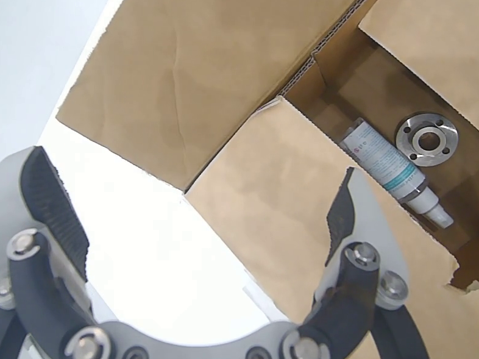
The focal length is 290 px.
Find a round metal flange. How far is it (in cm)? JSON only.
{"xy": [426, 138], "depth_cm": 30.4}
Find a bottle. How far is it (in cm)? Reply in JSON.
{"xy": [367, 147], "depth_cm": 29.5}
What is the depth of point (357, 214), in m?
0.094
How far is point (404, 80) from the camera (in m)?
0.306
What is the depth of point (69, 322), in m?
0.064
